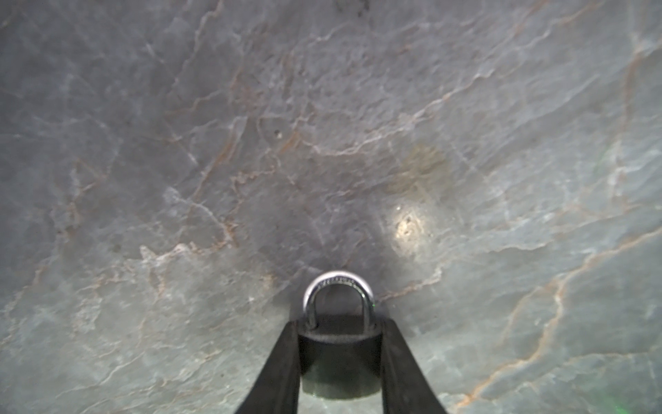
the spot at 565,364 depth from viewpoint = 0.104 meters
the spot at 605,61 → the spot at 60,20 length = 0.162 meters
measured distance the spot at 565,364 to the spot at 446,78 = 0.128 meters
estimated depth of the spot at 575,42 = 0.069 meters
